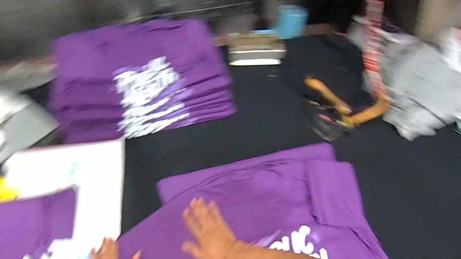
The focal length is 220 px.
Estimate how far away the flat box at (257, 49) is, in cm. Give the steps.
Edges: (228, 49), (285, 48)
True size ≈ 26.0 cm
Size in the image = √((285 − 228)² + (49 − 48)²) = 57 px
Depth = focal length × true size ÷ size in the image = 220 × 26.0 ÷ 57 = 100.4 cm
